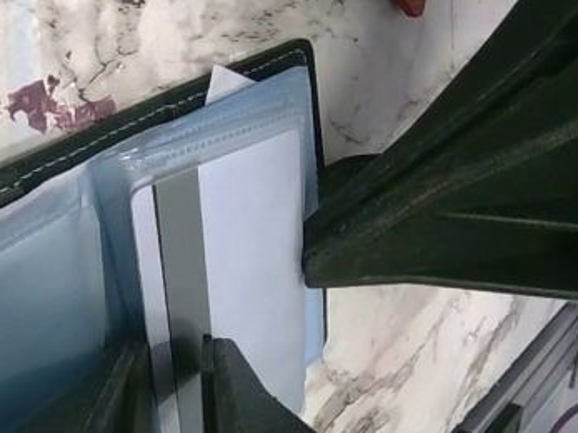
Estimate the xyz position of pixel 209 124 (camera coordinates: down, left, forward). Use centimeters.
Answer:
(-2.1, 1.8, 14.8)

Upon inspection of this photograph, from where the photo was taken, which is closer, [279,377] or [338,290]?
[279,377]

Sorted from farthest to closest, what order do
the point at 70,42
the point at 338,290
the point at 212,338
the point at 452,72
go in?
the point at 452,72
the point at 338,290
the point at 212,338
the point at 70,42

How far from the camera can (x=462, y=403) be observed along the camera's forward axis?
1.332 ft

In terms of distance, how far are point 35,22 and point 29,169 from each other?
0.086ft

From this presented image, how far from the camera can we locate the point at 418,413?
34.0 centimetres

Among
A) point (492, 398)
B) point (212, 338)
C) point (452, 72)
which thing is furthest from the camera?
point (492, 398)

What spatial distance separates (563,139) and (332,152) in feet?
0.258

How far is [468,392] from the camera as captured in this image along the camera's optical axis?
0.411 meters

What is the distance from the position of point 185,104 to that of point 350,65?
7.9 centimetres

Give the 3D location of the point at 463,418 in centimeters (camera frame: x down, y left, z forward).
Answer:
(13.2, -11.3, 43.1)

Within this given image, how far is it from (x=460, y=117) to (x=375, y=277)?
45 millimetres

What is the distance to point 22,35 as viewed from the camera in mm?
113

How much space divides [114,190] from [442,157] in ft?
0.265

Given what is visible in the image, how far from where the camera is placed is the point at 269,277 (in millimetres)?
171

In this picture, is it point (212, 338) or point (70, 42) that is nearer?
point (70, 42)

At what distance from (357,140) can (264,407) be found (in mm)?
140

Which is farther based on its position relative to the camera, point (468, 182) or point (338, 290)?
point (338, 290)

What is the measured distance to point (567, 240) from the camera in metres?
0.186

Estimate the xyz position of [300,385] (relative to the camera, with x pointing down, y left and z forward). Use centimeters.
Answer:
(5.2, -0.3, 20.0)

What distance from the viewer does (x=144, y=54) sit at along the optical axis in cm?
13.9

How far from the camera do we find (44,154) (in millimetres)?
119

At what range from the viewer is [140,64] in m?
0.138
